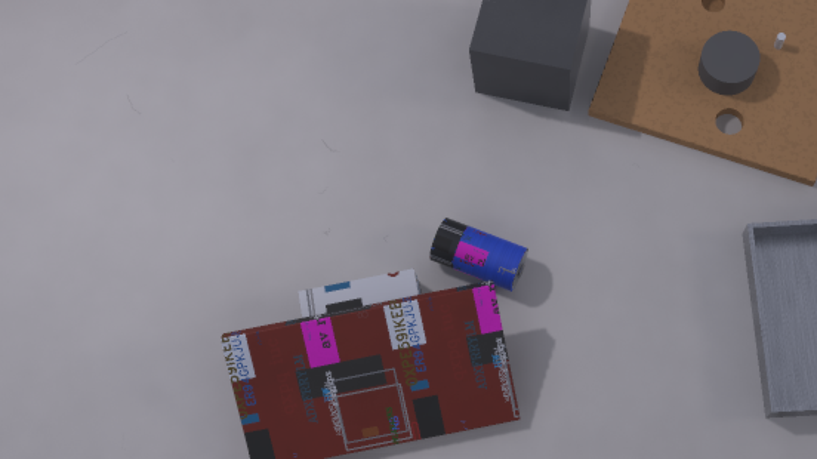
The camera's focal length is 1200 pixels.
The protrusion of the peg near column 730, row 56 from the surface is 18 mm.
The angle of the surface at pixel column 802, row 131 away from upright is 90 degrees.
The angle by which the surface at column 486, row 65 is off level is 90 degrees.
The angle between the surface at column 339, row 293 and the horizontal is 0 degrees.
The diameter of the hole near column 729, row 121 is 17 mm.
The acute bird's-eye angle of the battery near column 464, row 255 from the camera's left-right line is 24 degrees.
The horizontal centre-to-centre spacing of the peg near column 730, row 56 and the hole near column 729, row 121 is 33 mm.
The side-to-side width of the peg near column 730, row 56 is 34 mm.
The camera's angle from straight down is 19 degrees.
